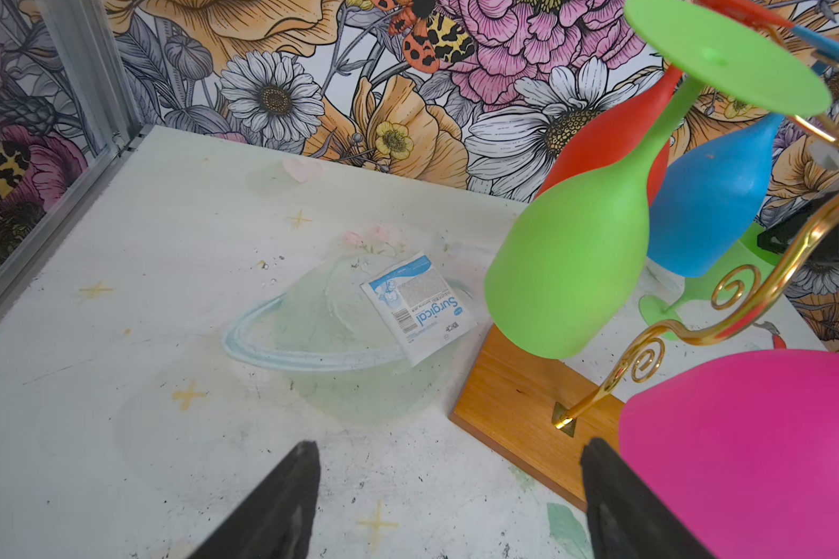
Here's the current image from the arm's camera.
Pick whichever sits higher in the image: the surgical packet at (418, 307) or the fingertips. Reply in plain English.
The surgical packet at (418, 307) is higher in the image.
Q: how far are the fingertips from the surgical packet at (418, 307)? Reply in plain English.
The surgical packet at (418, 307) sits 328 mm from the gripper's fingertips.
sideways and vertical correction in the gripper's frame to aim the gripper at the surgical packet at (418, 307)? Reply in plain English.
In the tool frame, pointing the fingers straight at the surgical packet at (418, 307) calls for a shift of 42 mm to the left and 148 mm down.
